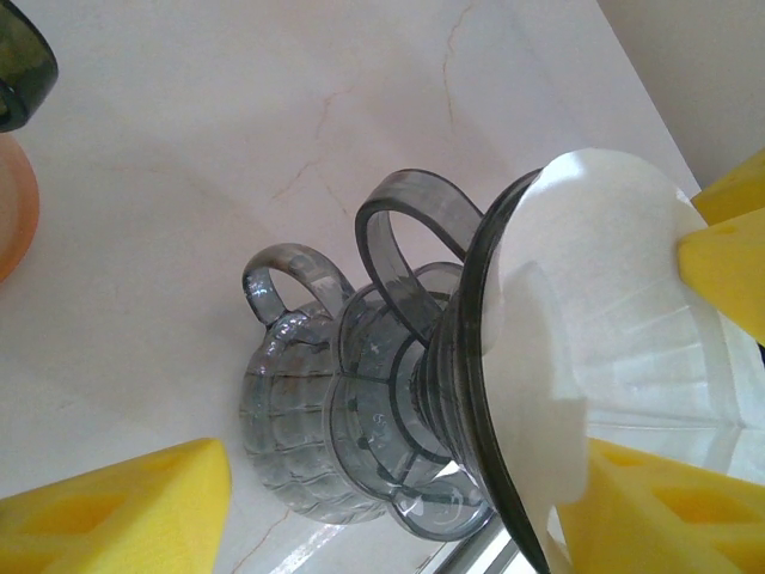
> What move in the plane normal to the approach direction makes the tool tip face the orange disc at column 19, row 197 head-on? A rough figure will do.
About 16 cm left and 2 cm up.
> With 30 cm more along my pointing direction, would I still be short of the orange disc at column 19, row 197?
no
